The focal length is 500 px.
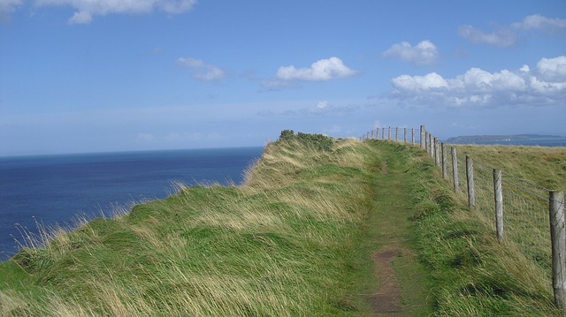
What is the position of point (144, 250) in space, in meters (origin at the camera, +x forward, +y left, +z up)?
(9.54, 2.65, -1.76)

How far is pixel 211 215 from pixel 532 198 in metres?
14.7

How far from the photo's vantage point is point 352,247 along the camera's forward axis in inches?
413

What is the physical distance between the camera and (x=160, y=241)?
1011 centimetres

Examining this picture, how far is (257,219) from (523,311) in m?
6.14

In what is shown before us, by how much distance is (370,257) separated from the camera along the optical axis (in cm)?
993

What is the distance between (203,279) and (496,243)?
5305 millimetres

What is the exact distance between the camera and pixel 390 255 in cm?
1003

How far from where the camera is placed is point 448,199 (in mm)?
14109

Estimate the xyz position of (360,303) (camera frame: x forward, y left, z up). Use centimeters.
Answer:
(750, -116, -218)

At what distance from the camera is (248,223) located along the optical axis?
10.8 m

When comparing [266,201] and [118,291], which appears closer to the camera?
[118,291]

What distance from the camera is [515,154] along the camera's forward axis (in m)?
33.4

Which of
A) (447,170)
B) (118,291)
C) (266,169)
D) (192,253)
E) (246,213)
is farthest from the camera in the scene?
(266,169)

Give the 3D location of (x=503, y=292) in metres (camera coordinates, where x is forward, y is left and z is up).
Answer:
(6.91, -3.05, -1.86)

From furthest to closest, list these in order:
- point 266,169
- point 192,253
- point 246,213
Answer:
1. point 266,169
2. point 246,213
3. point 192,253

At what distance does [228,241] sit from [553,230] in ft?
18.2

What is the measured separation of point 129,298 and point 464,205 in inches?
385

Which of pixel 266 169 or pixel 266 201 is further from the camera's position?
pixel 266 169

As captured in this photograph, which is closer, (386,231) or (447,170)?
(386,231)

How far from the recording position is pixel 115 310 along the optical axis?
20.1 ft

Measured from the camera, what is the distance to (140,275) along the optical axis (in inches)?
307

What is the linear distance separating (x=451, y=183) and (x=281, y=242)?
9.85m
